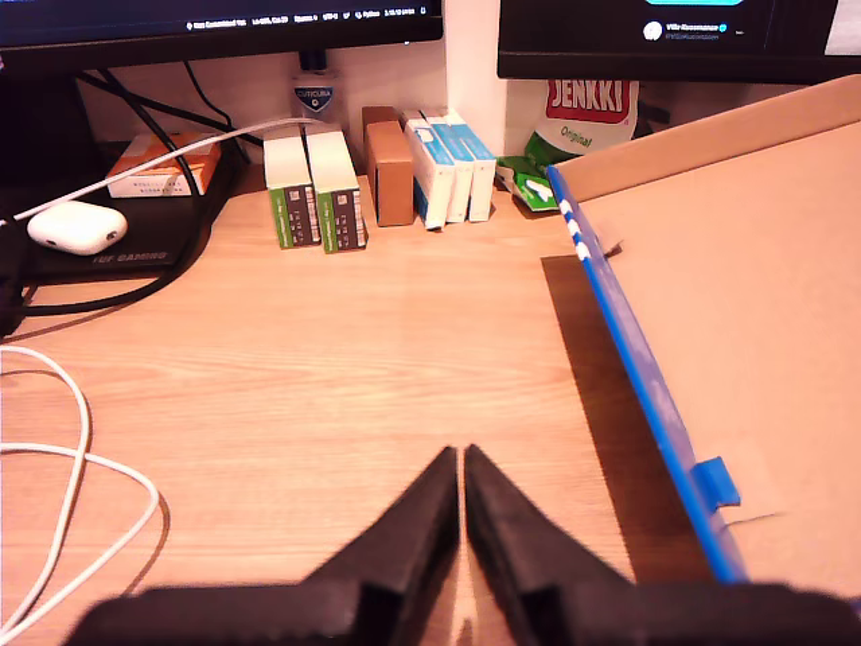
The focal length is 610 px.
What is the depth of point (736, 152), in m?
0.345
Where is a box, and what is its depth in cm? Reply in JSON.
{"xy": [285, 164], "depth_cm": 47.0}
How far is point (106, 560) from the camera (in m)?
0.240
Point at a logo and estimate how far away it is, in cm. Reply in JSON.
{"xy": [599, 101], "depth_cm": 51.5}
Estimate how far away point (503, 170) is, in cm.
55.6
